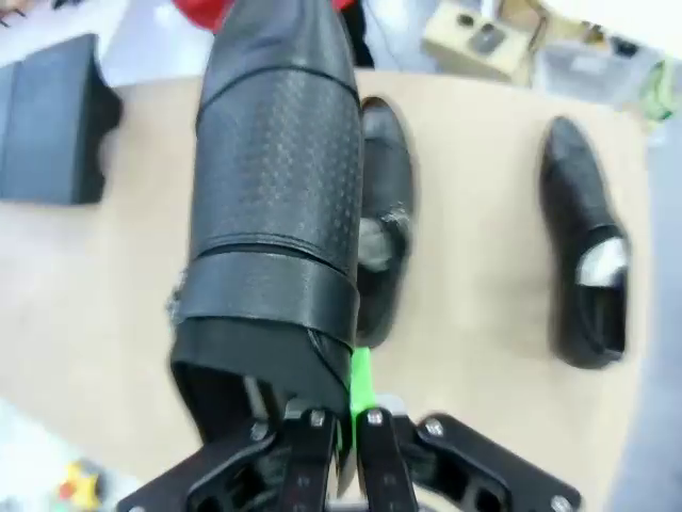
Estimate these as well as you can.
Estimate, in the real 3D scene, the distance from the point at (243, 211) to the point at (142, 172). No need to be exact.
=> Around 449 millimetres
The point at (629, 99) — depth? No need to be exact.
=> Around 1154 millimetres
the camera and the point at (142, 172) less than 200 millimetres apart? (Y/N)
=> N
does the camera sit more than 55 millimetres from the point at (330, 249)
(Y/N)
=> Y
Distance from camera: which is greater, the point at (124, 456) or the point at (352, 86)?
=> The point at (124, 456)
